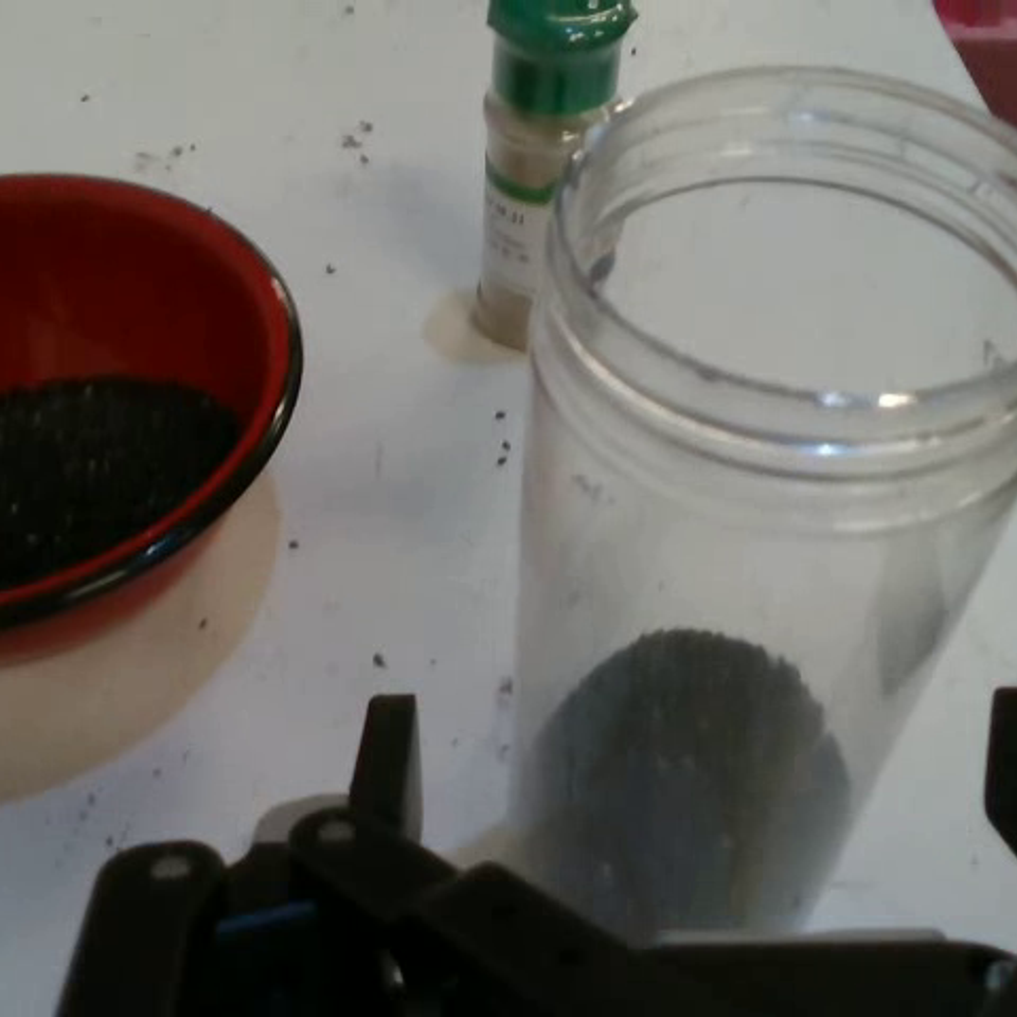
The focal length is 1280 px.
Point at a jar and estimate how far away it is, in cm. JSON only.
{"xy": [778, 532], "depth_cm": 13.9}
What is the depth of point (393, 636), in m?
0.327
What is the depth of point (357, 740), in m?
0.307
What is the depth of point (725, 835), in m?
0.196
